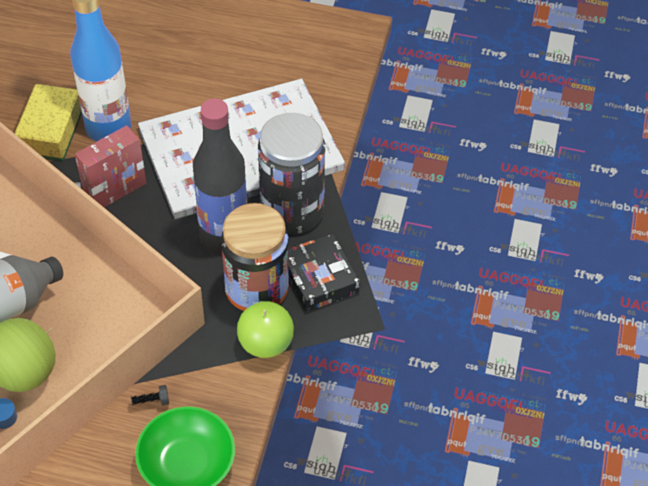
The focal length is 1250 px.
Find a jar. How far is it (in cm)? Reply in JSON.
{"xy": [292, 170], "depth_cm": 143.4}
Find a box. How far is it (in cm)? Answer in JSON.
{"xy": [321, 273], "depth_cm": 147.4}
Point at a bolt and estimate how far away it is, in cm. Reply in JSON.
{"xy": [152, 397], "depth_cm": 138.5}
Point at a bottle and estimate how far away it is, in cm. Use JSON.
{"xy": [25, 283], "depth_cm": 139.0}
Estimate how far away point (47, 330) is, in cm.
144.8
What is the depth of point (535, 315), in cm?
224.6
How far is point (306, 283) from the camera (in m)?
1.466
